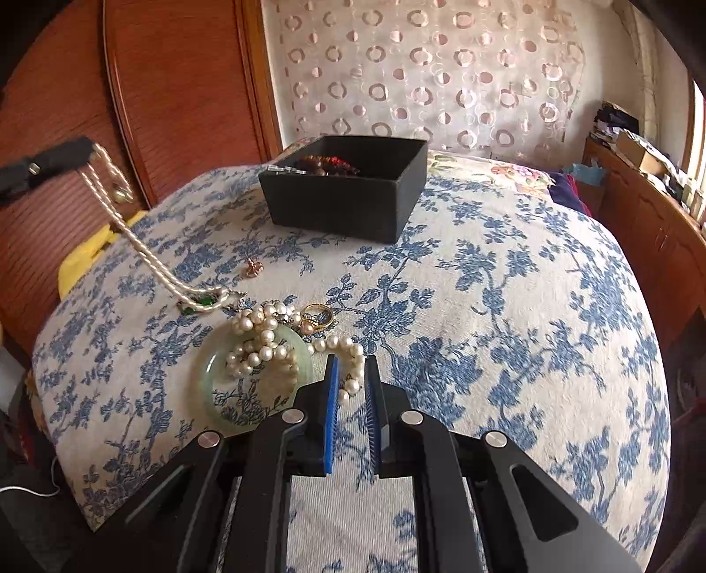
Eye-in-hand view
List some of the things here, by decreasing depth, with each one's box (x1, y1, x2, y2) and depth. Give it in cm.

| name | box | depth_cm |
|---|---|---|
| rose gold earring | [244, 257, 264, 278] | 20.8 |
| black box | [259, 136, 428, 244] | 19.5 |
| pale green jade bangle | [191, 322, 314, 435] | 15.3 |
| pearl bracelet | [309, 334, 365, 402] | 13.7 |

